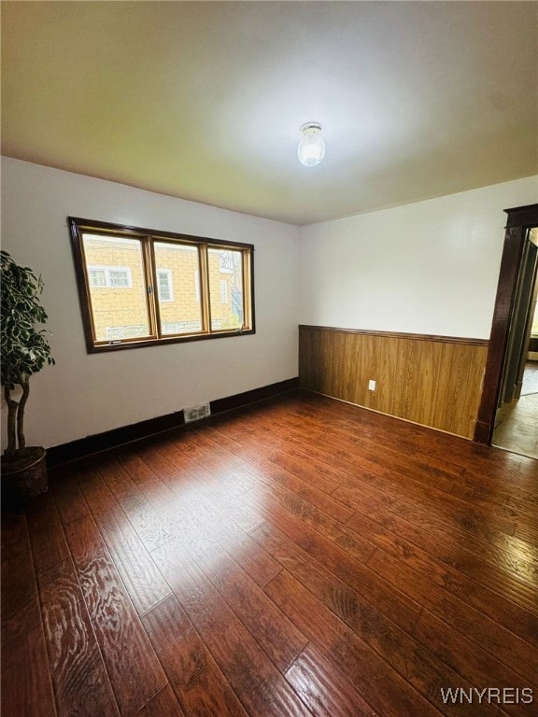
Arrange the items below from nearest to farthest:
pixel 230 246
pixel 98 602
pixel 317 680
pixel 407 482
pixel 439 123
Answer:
pixel 317 680, pixel 98 602, pixel 439 123, pixel 407 482, pixel 230 246

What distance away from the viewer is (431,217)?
9.16 feet

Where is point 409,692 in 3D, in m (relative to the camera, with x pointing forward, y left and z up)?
(1.01, -0.50, -1.20)

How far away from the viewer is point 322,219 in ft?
11.9

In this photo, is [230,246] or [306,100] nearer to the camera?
[306,100]

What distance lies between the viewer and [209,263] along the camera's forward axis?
3.21m

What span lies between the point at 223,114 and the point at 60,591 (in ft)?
8.46

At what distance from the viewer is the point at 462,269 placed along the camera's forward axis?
267 centimetres

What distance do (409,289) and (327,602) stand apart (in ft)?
9.33

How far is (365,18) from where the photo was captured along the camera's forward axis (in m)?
0.98

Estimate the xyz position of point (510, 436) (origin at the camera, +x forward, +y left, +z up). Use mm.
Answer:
(2803, -2405, -777)

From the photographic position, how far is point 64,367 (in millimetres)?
2355

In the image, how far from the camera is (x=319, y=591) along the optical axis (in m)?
1.37

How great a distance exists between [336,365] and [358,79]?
295 centimetres

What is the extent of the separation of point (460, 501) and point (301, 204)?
2.99 m

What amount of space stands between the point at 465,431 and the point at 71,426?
3686 mm

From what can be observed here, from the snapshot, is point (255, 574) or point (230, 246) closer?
point (255, 574)

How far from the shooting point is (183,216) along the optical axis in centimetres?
286

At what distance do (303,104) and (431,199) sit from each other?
6.56 ft

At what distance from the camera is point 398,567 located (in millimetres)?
1480

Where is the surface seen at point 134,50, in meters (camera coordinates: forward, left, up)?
(1.12, 0.53, 1.22)

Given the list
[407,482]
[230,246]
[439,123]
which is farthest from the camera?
[230,246]

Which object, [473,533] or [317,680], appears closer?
[317,680]
